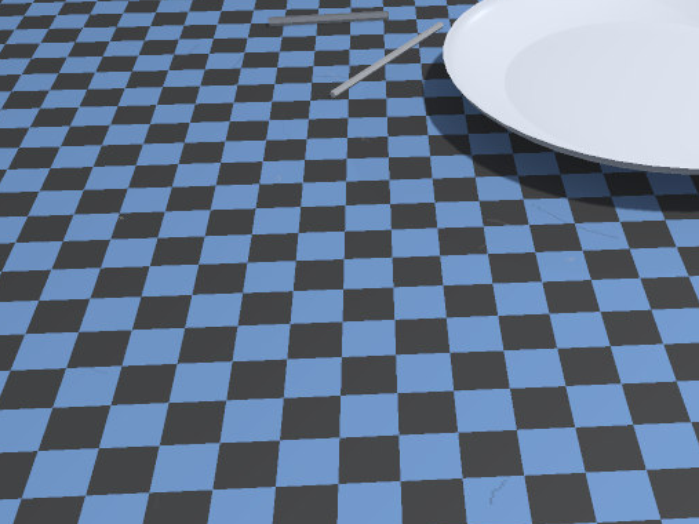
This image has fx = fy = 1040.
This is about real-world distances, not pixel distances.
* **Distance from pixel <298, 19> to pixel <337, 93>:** 7.4 centimetres
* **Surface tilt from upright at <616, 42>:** 90°
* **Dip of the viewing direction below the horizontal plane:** 37°
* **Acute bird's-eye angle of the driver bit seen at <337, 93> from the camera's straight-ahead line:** 39°
